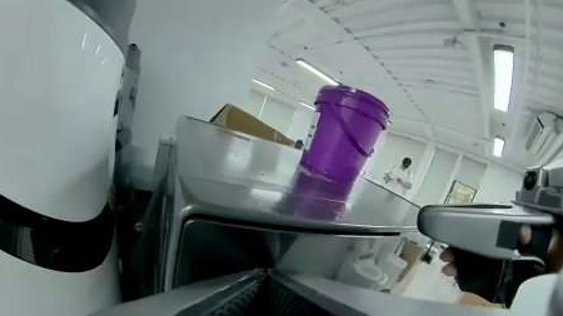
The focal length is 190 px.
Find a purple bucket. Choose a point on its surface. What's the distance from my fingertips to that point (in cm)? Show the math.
Where the fingertips would meet: at (276, 259), depth ~ 11.0 cm
Purple bucket: at (352, 121), depth ~ 33.4 cm
Forward = object depth - fingertip depth = 33.4 - 11.0 = 22.4 cm
Right of the fingertips ~ 16.0 cm
Down from the fingertips ~ -15.3 cm
Distance = sqrt(forward**2 + right**2 + down**2) = sqrt(22.4**2 + 16.0**2 + (-15.3)**2) = 31.5 cm
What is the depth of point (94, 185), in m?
0.254
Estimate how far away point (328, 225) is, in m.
0.124
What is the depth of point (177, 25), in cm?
103.7
